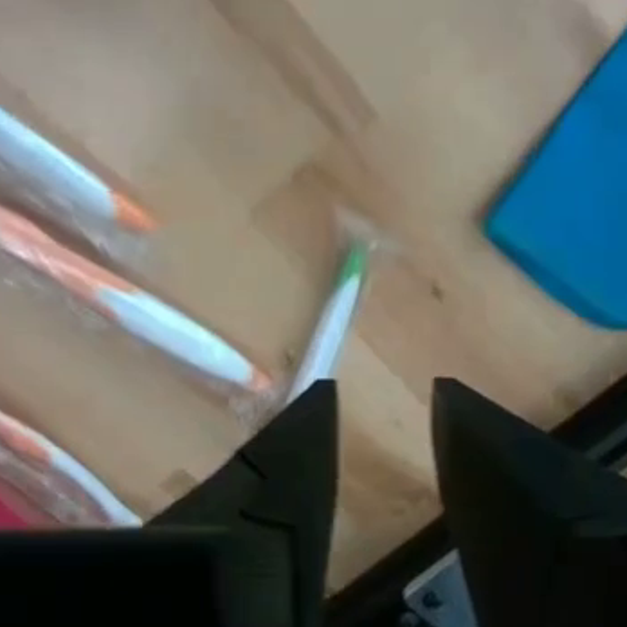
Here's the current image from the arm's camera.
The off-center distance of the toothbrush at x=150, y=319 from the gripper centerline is 75 mm left.
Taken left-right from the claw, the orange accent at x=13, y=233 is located 115 mm left.
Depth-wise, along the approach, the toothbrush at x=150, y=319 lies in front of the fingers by 91 mm.
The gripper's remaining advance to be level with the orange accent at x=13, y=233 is 88 mm.
